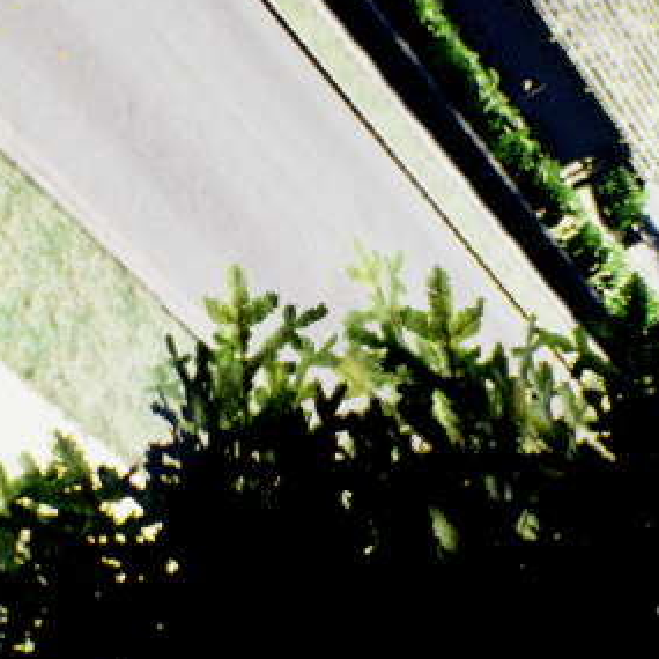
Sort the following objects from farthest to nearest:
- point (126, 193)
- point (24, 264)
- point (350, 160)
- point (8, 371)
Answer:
1. point (350, 160)
2. point (126, 193)
3. point (24, 264)
4. point (8, 371)

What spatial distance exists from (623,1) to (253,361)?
2257 cm

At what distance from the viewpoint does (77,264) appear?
23.5ft

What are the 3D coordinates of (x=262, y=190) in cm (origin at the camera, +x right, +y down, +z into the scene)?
(-103, -210, 1095)

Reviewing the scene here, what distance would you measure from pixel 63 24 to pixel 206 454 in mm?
7999

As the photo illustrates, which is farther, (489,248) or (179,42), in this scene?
(489,248)

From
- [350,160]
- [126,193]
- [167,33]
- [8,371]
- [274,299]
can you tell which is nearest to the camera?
[274,299]

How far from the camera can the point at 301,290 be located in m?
10.6

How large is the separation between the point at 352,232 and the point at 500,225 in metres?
8.51

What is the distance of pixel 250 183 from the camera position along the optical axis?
35.3ft

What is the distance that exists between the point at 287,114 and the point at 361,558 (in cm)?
1163

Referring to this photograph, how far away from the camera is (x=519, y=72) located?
2099cm

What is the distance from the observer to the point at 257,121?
11848 millimetres

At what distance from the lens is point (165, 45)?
34.8 feet

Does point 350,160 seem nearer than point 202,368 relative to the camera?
No

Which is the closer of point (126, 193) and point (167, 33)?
point (126, 193)

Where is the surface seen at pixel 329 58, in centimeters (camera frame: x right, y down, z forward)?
(-3, -583, 1557)

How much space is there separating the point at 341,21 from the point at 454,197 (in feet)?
16.5

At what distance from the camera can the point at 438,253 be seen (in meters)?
15.7

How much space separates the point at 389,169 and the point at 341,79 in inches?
86.1

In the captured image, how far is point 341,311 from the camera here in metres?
11.2

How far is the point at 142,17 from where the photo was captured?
34.2 ft

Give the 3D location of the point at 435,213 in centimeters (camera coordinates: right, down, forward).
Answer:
(236, -265, 1675)
